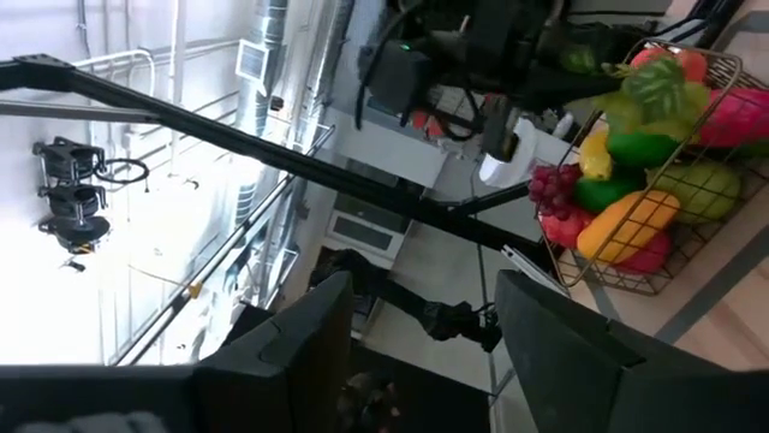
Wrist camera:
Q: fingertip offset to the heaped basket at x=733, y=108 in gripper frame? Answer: right by 0.329 m, up by 0.024 m, forward by 0.296 m
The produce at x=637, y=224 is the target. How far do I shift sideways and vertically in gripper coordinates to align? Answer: right by 0.265 m, down by 0.099 m
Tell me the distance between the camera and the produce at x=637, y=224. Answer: 0.424 m
